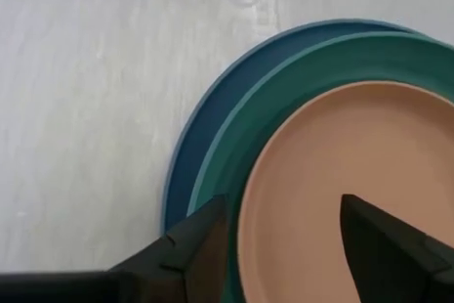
Input: Which side of the fingers is the slate-blue plate near (195, 138) on, and how far over, in mm? Say it as you would aloud.
Output: Forty-eight millimetres left
Input: Estimate the sideways and vertical offset of the teal-green plate near (239, 150) from the gripper's line of sight. Use mm. Say it as you would aloud.
Output: Twenty-three millimetres left, two millimetres up
Input: How far does the hand need to go straight ahead to be even with the teal-green plate near (239, 150), in mm? Say it as you would aloud.
Output: Sixty-two millimetres
